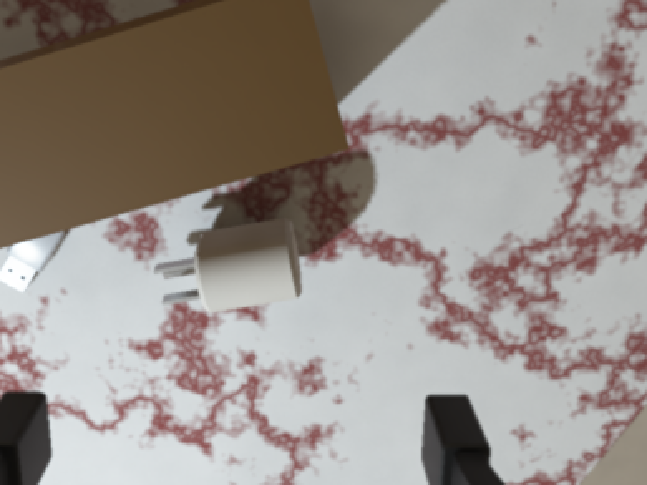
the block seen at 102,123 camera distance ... 236mm
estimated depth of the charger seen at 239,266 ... 284mm
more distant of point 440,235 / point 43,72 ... point 440,235
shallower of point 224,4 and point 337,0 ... point 224,4
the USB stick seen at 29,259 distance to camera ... 310mm
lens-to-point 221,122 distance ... 237mm
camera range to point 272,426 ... 350mm
